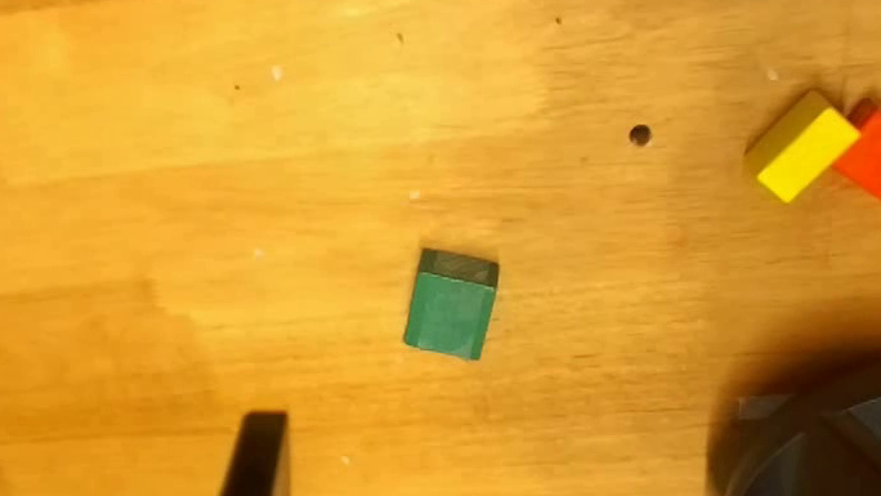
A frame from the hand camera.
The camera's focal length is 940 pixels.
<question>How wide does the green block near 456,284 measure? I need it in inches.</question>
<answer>1.4 inches</answer>
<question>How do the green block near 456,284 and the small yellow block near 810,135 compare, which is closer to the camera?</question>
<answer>the small yellow block</answer>
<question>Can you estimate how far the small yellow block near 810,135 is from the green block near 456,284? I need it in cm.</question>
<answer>15.5 centimetres</answer>
